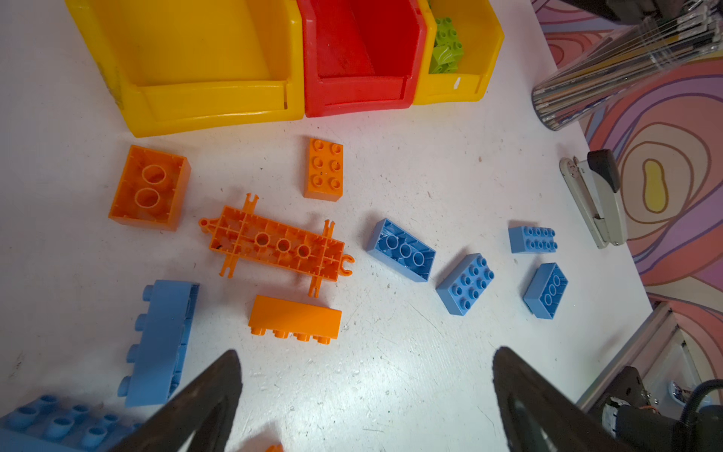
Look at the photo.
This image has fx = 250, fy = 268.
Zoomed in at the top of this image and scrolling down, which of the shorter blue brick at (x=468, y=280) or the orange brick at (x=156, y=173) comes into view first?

the orange brick

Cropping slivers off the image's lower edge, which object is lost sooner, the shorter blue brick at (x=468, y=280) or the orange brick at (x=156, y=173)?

the shorter blue brick

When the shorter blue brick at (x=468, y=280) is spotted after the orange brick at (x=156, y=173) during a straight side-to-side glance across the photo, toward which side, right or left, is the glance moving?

right

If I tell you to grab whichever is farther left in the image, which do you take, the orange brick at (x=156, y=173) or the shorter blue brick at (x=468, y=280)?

the orange brick

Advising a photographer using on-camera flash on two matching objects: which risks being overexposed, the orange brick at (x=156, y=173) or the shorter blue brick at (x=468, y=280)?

the orange brick

